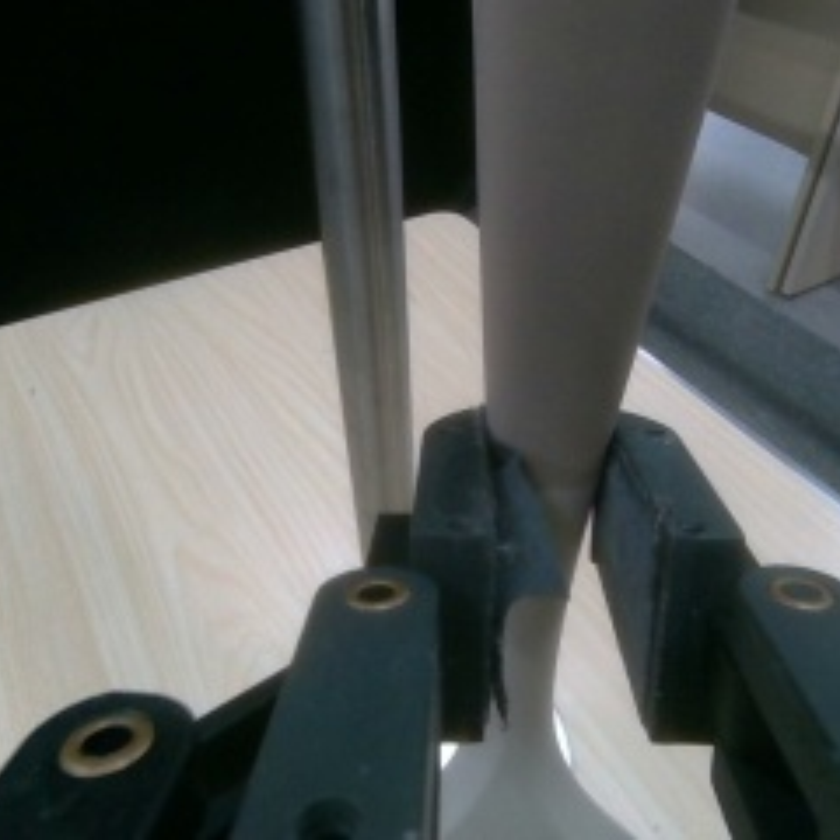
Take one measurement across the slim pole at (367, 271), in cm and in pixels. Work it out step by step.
Actual span ≈ 1.7 cm
Opposite edges: (328, 275), (404, 269)
Span in the image = √((404 − 328)² + (275 − 269)²) = 76 px
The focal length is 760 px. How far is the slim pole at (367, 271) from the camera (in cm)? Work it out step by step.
Depth = focal length × actual span ÷ span in the image = 760 × 1.7 ÷ 76 = 17.0 cm
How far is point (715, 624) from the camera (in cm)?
7.7
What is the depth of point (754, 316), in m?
1.756
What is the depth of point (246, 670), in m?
0.376
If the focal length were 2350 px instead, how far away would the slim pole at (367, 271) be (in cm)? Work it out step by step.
Depth = focal length × actual span ÷ span in the image = 2350 × 1.7 ÷ 76 = 52.6 cm
